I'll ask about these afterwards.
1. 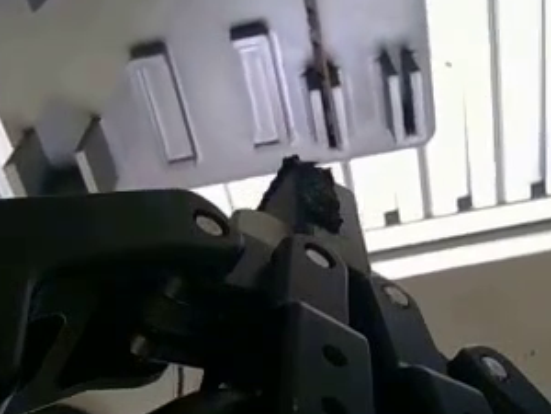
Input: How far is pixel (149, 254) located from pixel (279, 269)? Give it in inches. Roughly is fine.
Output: 1
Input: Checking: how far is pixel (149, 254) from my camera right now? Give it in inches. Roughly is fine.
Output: 4
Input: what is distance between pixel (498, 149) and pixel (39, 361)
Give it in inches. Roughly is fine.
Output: 13
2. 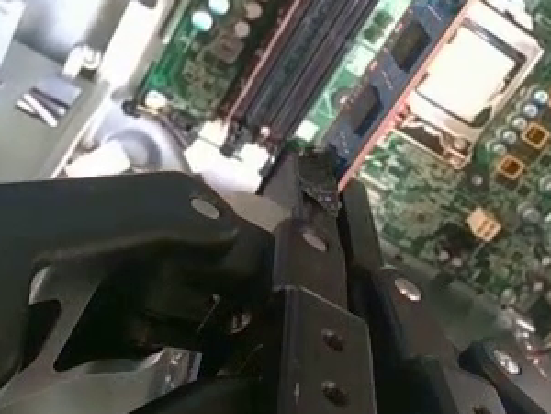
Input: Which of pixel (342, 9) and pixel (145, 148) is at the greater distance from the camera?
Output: pixel (145, 148)
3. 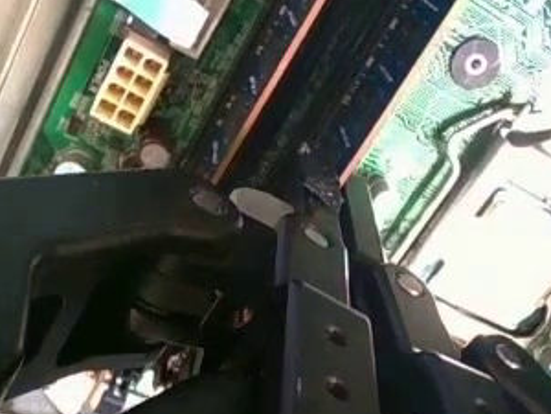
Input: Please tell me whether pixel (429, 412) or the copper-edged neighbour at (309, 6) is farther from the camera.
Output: copper-edged neighbour at (309, 6)
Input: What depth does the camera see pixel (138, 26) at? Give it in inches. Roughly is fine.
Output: 6
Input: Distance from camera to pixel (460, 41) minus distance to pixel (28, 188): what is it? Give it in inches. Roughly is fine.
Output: 3
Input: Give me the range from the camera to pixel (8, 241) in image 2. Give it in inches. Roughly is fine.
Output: 3
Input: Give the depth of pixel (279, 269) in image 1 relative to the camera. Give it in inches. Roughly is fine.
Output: 4
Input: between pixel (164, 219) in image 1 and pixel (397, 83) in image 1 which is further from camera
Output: pixel (397, 83) in image 1
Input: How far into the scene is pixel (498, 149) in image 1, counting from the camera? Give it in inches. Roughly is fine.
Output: 15
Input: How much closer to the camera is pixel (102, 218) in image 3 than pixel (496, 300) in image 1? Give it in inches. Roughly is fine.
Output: 53
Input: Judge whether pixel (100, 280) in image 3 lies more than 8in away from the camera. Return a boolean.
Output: false
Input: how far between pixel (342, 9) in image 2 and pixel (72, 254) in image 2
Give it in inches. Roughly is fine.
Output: 9
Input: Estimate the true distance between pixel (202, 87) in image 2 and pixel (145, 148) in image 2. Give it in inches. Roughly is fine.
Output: 2
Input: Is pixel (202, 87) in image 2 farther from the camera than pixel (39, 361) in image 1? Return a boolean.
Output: true
